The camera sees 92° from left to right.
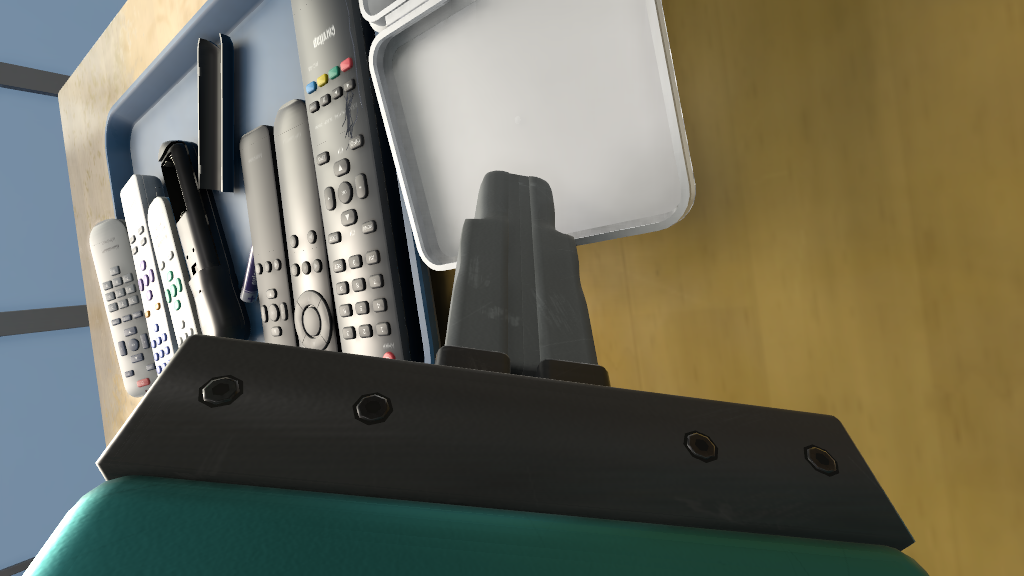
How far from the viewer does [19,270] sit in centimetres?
84.0

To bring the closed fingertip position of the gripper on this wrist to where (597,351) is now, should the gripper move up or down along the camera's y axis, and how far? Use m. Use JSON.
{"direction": "down", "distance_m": 0.048}

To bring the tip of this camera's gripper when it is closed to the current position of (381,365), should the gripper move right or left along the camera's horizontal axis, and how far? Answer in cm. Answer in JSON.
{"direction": "left", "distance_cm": 1.7}

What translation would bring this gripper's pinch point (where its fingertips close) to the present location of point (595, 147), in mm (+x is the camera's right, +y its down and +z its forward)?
(27, -21, 0)

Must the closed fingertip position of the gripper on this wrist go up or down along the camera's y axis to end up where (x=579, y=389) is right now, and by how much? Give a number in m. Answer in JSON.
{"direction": "down", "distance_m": 0.037}

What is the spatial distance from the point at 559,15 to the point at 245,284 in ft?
0.92

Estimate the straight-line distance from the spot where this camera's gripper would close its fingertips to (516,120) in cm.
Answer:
3.6

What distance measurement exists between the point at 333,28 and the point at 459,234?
0.436ft

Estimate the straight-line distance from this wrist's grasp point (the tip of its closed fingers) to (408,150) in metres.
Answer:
0.07

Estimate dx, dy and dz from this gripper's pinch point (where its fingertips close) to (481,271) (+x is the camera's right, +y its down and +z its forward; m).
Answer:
(-0.006, 0.019, -0.049)

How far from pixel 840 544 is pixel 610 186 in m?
0.11

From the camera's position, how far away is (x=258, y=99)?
0.32 meters

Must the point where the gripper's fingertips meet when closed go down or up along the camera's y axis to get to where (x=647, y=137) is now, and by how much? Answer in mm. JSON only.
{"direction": "up", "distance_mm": 21}

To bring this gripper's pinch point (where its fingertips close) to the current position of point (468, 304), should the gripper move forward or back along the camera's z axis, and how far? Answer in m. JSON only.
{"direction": "back", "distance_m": 0.058}

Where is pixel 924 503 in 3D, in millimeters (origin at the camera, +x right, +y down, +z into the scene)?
(117, 61, 140)

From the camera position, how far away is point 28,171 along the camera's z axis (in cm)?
86.2

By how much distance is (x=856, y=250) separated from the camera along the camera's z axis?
0.472 feet

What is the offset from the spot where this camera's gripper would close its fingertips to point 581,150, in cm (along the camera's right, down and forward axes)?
(2.3, -2.1, 0.3)

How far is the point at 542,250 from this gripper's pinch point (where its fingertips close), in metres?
0.04

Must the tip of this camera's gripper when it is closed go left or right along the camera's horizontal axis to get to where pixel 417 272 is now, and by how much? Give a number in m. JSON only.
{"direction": "left", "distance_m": 0.043}
